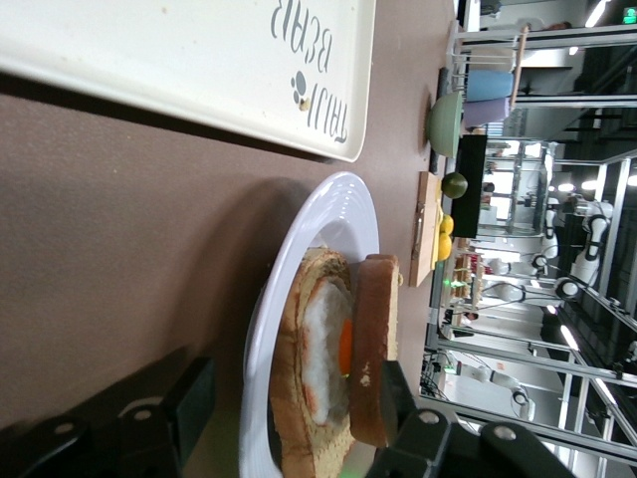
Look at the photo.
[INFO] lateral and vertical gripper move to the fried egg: right by 0.5 inches, up by 0.2 inches
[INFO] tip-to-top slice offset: right by 1.5 inches, up by 0.5 inches, forward by 1.2 inches
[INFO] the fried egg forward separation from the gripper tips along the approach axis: 2.1 inches
